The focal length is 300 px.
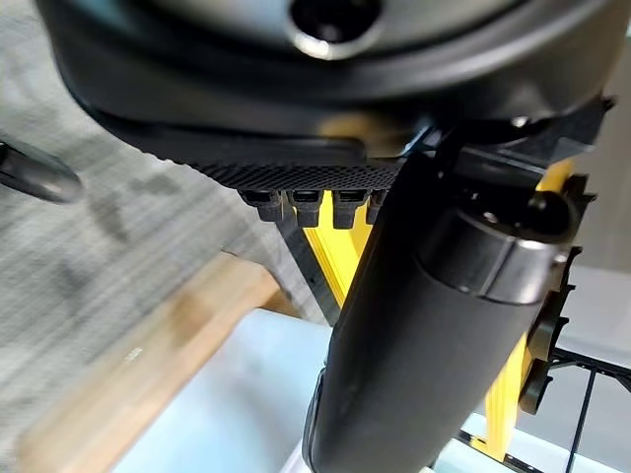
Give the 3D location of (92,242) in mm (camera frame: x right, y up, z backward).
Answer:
(-447, 10, -563)

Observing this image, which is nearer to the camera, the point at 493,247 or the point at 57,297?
the point at 493,247

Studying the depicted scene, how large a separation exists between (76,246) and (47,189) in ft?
0.364

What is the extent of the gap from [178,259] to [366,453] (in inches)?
27.03

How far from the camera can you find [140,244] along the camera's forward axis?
2.044ft

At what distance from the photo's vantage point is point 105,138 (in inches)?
21.74

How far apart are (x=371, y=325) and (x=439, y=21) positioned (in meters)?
0.064

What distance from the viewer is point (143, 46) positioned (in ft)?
0.148

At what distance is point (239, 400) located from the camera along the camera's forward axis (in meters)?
0.476

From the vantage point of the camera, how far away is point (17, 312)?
500mm

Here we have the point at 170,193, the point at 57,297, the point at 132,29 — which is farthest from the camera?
the point at 170,193

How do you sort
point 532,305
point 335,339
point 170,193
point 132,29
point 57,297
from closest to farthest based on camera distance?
1. point 132,29
2. point 532,305
3. point 335,339
4. point 57,297
5. point 170,193

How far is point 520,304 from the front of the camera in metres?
0.063

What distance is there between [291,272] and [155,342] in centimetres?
44.0

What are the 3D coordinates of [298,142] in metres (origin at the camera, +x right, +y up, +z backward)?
(-0.006, 0.021, -0.060)

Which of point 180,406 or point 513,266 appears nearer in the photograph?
point 513,266

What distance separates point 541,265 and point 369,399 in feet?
0.187

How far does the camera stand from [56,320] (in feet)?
1.775

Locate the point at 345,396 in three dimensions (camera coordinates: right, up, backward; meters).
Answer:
(0.005, -0.045, -0.090)

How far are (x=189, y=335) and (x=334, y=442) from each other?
549 mm

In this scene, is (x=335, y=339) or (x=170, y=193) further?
(x=170, y=193)

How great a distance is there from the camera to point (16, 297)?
497 millimetres

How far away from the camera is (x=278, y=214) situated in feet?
0.484
